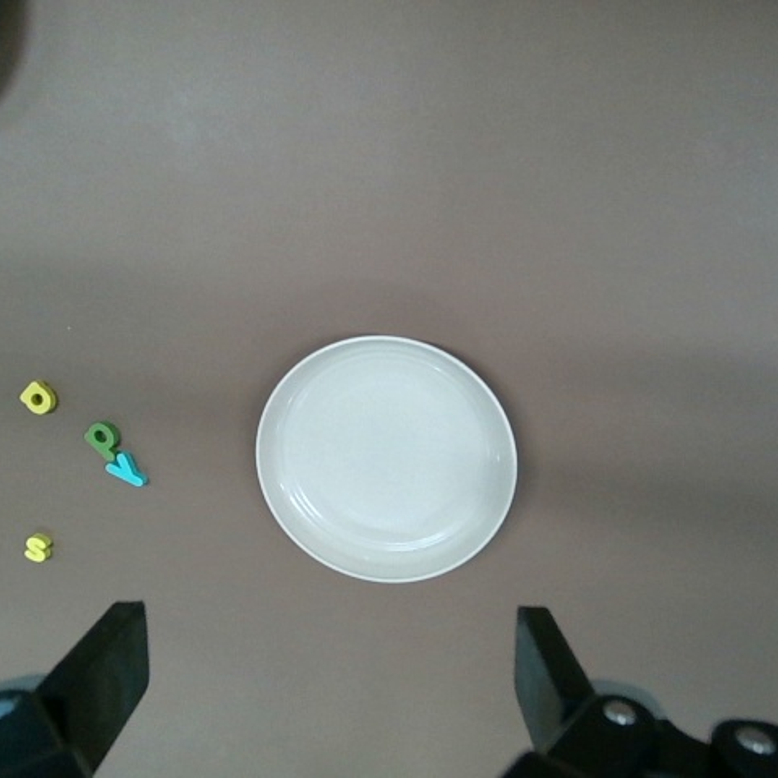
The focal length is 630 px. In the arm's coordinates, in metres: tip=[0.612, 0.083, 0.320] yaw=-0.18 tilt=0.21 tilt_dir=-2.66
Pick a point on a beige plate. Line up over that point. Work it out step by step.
Beige plate: pixel (386, 457)
Going straight down, the gripper lands at: (428, 372)
Offset right in the image ≈ -0.033 m
Offset up in the image ≈ -0.071 m
Image right, in the arm's axes = (cos(yaw), sin(yaw)) = (cos(-0.18), sin(-0.18)) = (0.984, -0.179)
Image up, in the arm's axes = (-sin(yaw), cos(yaw)) = (0.179, 0.984)
Move = offset right * image right + offset up * image up = -0.033 * (0.984, -0.179) + (-0.071) * (0.179, 0.984) = (-0.045, -0.064) m
New position = tip + move = (0.612, 0.083) + (-0.045, -0.064) = (0.567, 0.019) m
Distance to move = sqrt((-0.045)^2 + (-0.064)^2) = 0.078 m
Lined up already (within 0.02 m)? 0.078 >= 0.02, so no
